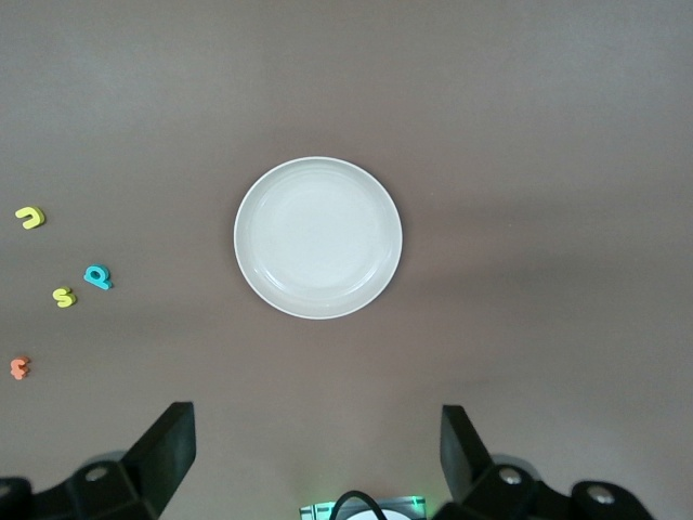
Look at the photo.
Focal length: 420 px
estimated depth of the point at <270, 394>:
586 mm.
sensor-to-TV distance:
TV not found.
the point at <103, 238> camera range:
510 mm.
